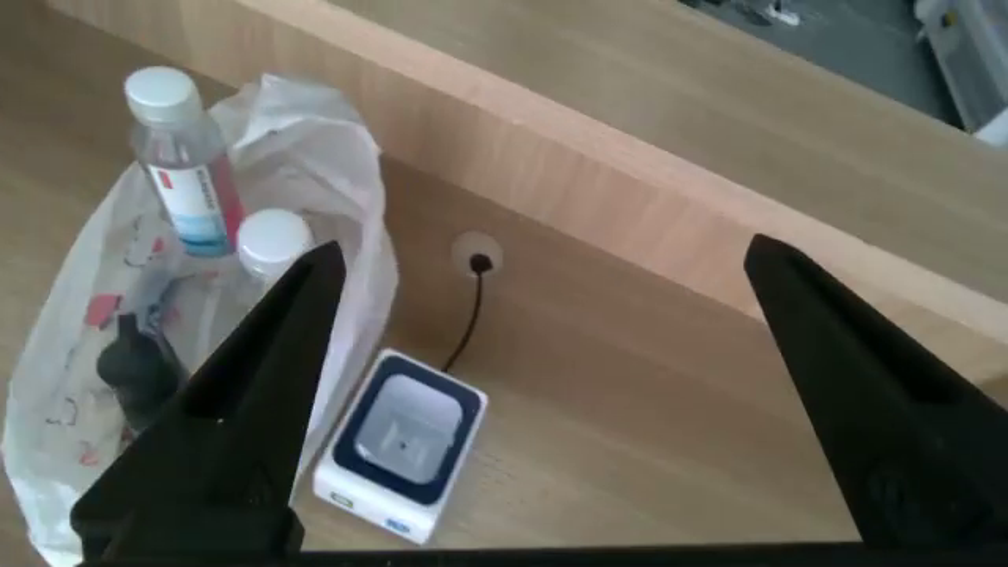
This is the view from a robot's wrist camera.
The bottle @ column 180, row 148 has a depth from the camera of 36 cm.
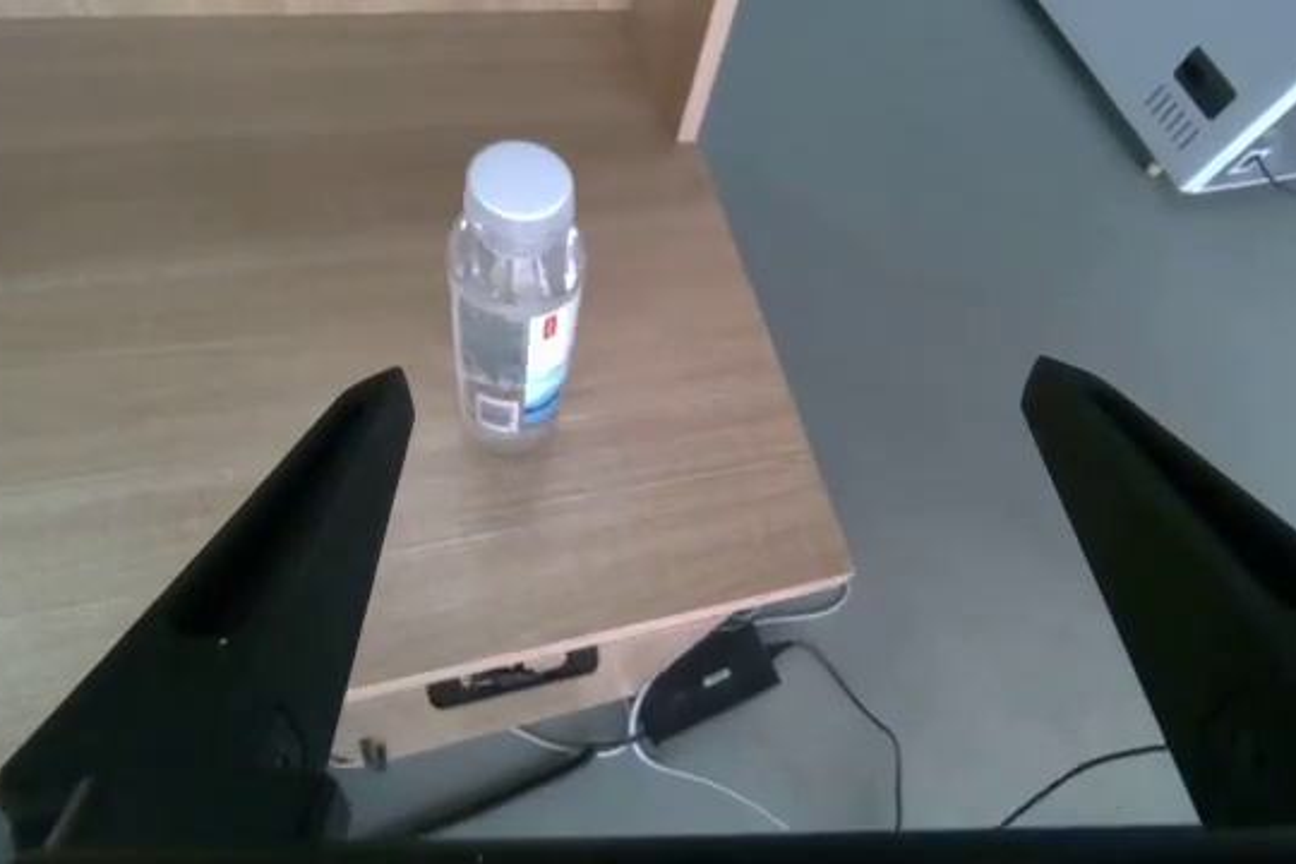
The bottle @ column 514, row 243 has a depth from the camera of 31 cm.
